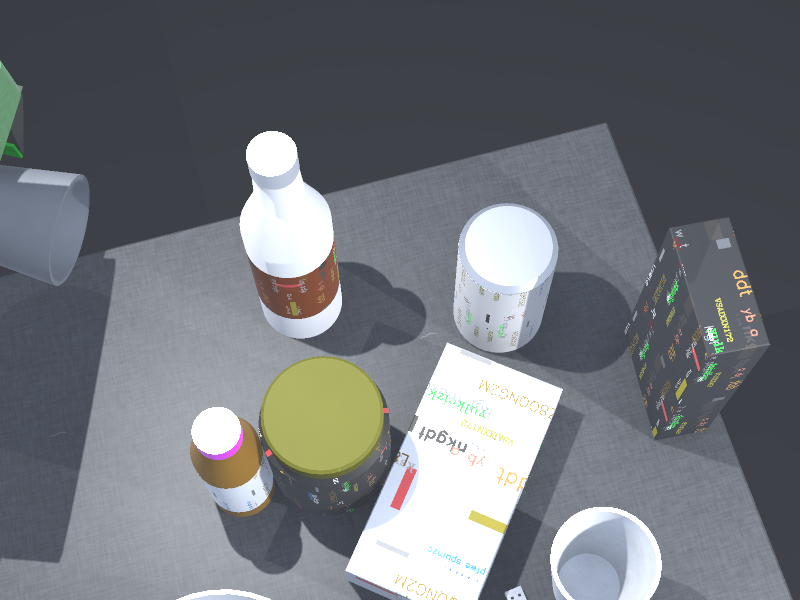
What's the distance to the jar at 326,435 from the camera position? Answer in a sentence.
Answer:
The jar at 326,435 is at a depth of 82.5 cm.
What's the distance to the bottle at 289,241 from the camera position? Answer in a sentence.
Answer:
The bottle at 289,241 is at a depth of 82.2 cm.
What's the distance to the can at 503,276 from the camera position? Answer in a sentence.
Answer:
The can at 503,276 is at a depth of 85.0 cm.
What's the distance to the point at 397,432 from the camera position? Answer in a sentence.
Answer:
The point at 397,432 is at a depth of 93.7 cm.
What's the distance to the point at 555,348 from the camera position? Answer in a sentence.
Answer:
The point at 555,348 is at a depth of 96.0 cm.
